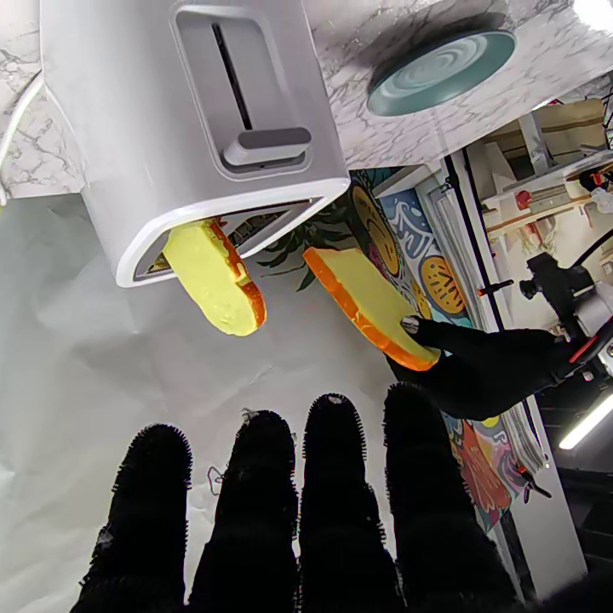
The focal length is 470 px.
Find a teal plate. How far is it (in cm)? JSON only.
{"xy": [452, 66], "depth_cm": 56.6}
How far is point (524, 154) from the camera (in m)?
2.747
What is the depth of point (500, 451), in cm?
134.5
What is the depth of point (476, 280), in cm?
143.8
